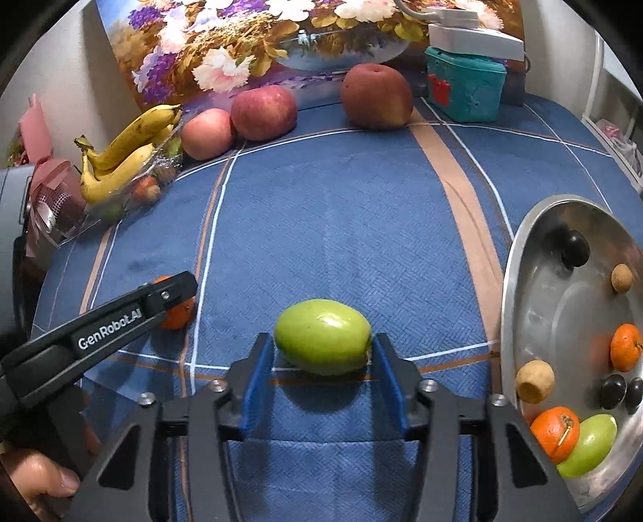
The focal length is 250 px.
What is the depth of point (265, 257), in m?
0.174
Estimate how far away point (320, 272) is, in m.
0.158
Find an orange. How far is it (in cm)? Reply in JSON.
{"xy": [177, 316], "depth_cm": 15.2}
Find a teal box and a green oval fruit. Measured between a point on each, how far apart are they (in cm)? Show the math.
Teal box: pixel (461, 89), depth ≈ 17.0 cm
Green oval fruit: pixel (323, 335), depth ≈ 10.9 cm
Gap in the image plane ≈ 26.7 cm
Depth gap = 17.0 - 10.9 = 6.1 cm
Total distance = √(gap in the image plane² + depth gap²) = √(26.7² + 6.1²) = 27.4 cm
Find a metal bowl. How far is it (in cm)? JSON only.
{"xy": [512, 272], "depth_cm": 10.0}
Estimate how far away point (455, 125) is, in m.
0.201
